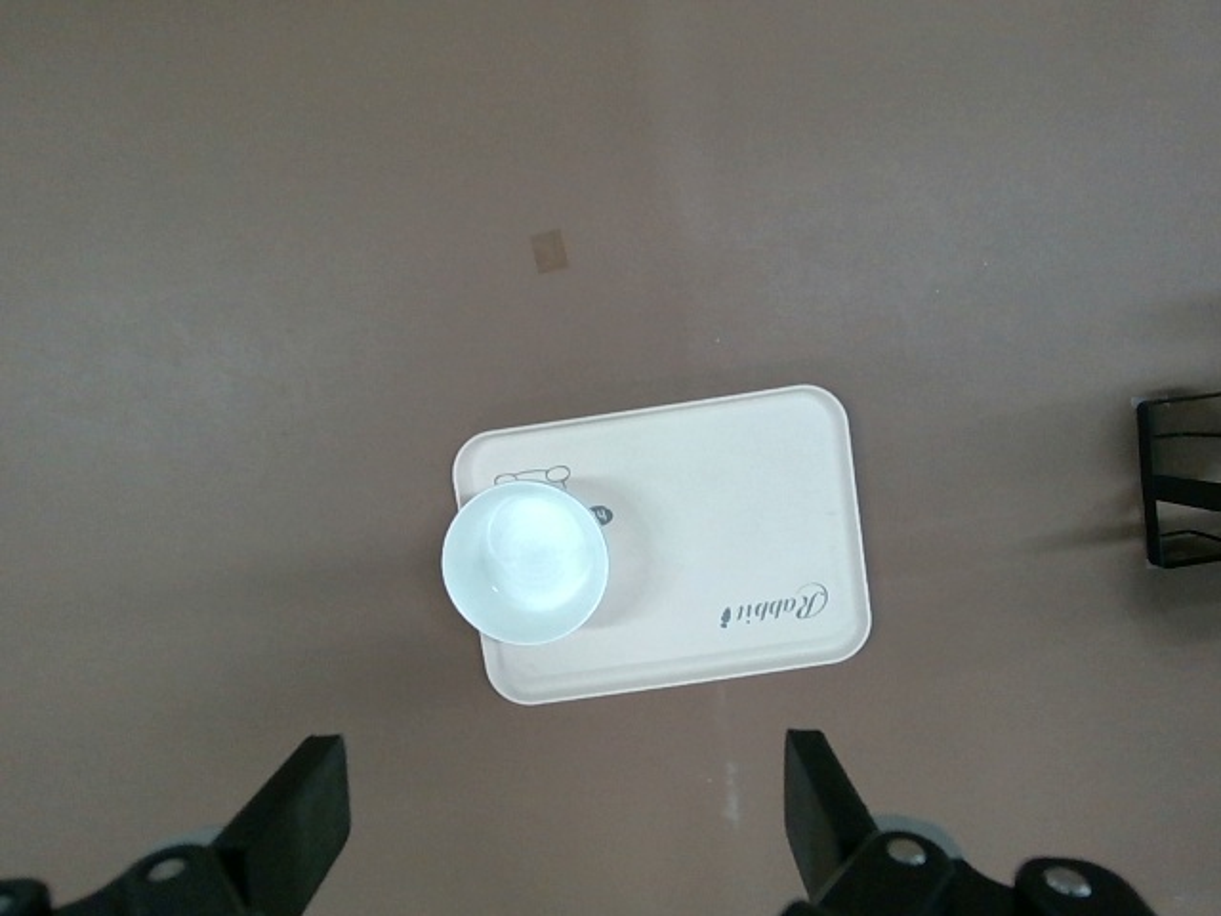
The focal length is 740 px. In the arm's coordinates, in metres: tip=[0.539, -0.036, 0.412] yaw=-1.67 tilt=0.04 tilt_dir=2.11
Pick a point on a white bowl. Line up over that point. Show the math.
White bowl: at (523, 554)
Going straight down, the gripper lands at: (621, 486)
Error right in the picture ≈ -0.075 m
Error up in the picture ≈ -0.049 m
Picture right, in the arm's axes = (cos(yaw), sin(yaw)) = (cos(-1.67), sin(-1.67)) = (-0.099, -0.995)
Picture up, in the arm's axes = (-sin(yaw), cos(yaw)) = (0.995, -0.099)
Move = error right · picture right + error up · picture up = -0.075 · (-0.099, -0.995) + (-0.049) · (0.995, -0.099) = (-0.041, 0.079) m
Goal = tip + move = (0.539, -0.036) + (-0.041, 0.079) = (0.498, 0.043) m
Distance to move = √((-0.041)² + 0.079²) = 0.089 m
Lined up already (within 0.02 m)? 0.089 ≥ 0.02, so no
